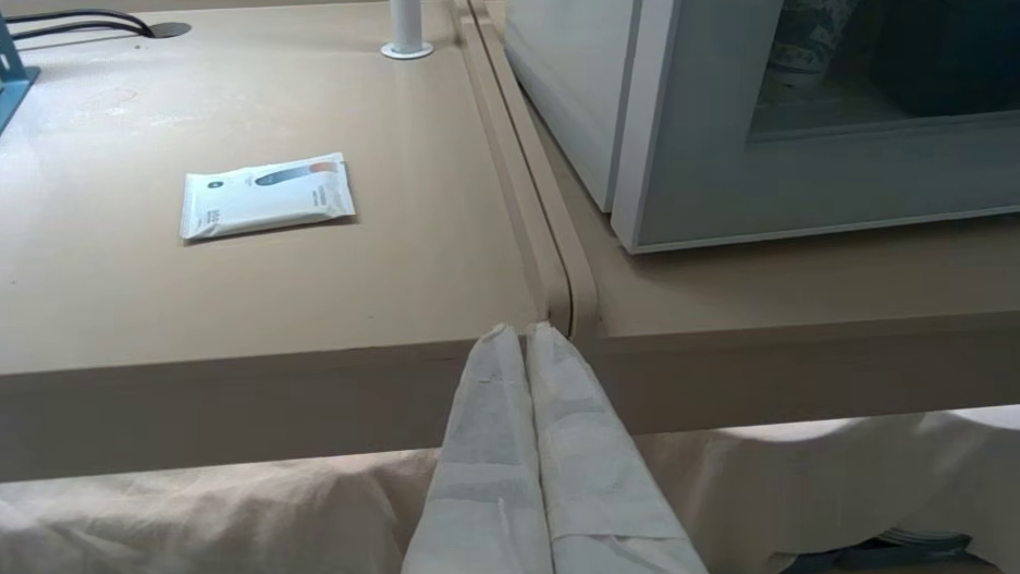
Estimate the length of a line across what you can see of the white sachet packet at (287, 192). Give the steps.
Real span: about 12.4 cm
Endpoints: (182, 208), (347, 184)
Span in pixels = sqrt((347 - 182)^2 + (208 - 184)^2) = 167 px
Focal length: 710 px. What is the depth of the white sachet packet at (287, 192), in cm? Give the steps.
Depth = focal length * real span / span in pixels = 710 * 12.4 / 167 = 52.7 cm
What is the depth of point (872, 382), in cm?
48.1
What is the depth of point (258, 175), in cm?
56.0
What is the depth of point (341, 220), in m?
0.520
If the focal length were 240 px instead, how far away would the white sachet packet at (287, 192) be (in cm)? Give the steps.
Depth = focal length * real span / span in pixels = 240 * 12.4 / 167 = 17.8 cm
